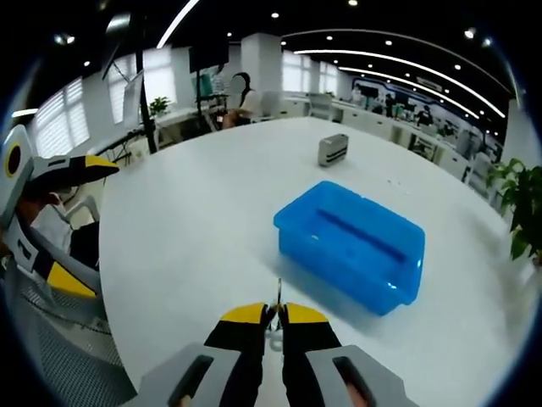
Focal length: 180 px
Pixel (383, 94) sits 139.0 inches from the camera.
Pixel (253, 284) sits 7.4 inches from the camera.
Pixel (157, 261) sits 7.9 inches from the camera.
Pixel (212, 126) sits 78.0 inches from the camera.
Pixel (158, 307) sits 6.0 inches from the camera.
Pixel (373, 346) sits 4.9 inches from the camera.
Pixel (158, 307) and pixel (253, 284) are 4.6 inches apart.
